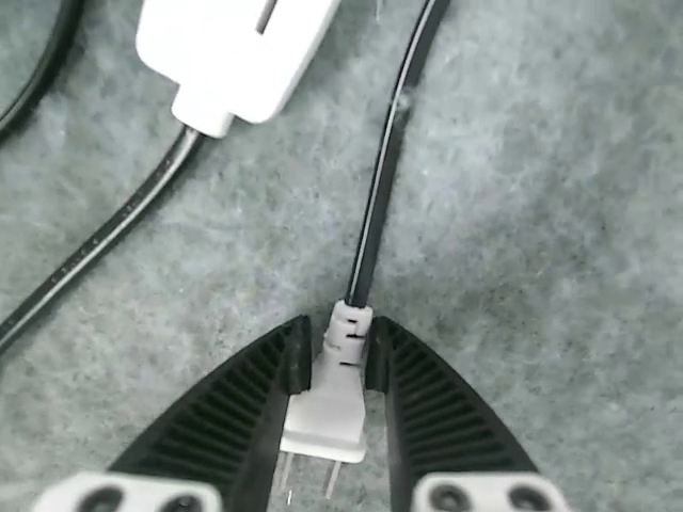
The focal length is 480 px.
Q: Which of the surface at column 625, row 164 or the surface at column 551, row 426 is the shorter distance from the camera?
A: The surface at column 625, row 164 is in front.
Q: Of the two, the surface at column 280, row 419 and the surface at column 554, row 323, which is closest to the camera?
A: The surface at column 280, row 419 is nearer the lens.
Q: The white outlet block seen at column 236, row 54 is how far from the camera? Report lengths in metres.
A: The depth is 0.095 meters.
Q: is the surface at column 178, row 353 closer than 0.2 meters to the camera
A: Yes.
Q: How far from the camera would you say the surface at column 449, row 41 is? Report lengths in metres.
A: Close to 0.115 meters.
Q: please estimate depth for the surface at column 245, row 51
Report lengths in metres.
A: It's 0.095 meters away.
